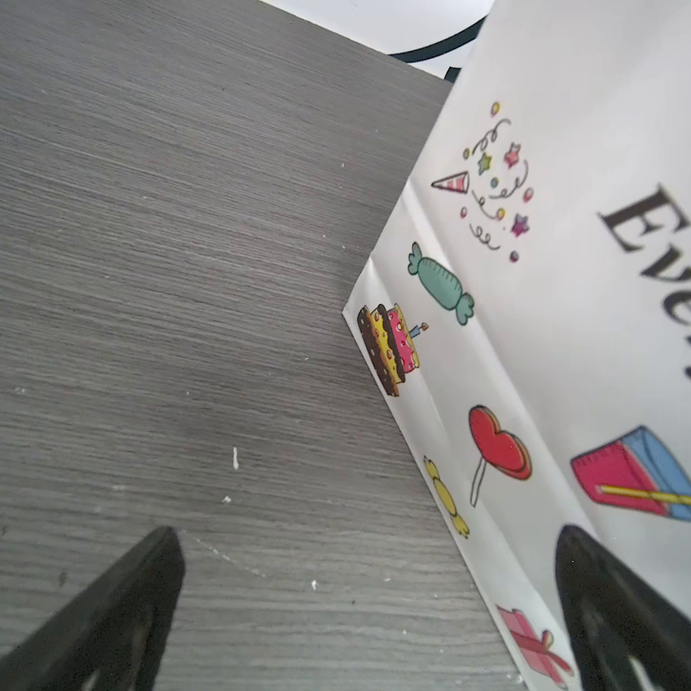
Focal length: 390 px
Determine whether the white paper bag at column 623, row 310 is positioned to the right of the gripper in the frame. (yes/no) Yes.
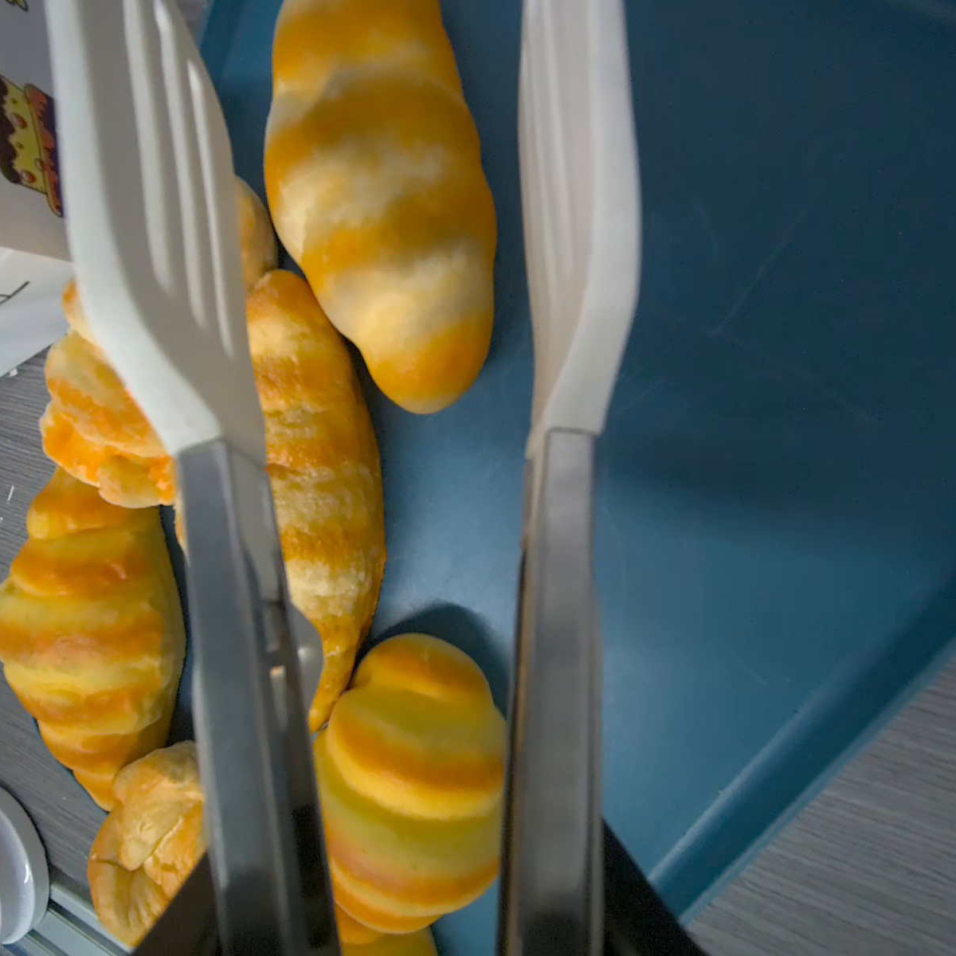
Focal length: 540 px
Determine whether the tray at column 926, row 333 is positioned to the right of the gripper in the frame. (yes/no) Yes.
